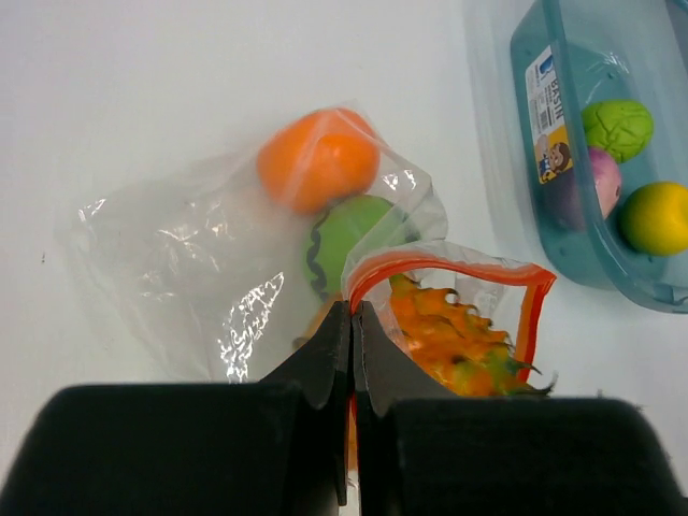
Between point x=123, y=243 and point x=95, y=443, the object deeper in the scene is point x=123, y=243.
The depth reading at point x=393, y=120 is 38.2cm.
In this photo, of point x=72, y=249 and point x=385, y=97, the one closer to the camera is point x=72, y=249.
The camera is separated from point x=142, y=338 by 26.7cm.
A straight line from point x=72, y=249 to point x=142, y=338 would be 7.2cm long.
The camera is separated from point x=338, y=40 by 38.3cm.
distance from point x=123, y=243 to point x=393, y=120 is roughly 24.6cm
